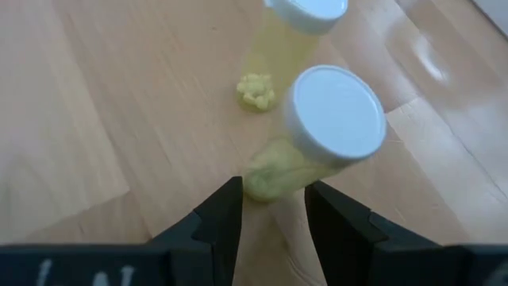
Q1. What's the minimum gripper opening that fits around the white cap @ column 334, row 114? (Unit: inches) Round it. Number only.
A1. 1

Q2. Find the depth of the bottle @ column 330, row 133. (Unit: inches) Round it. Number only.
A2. 2

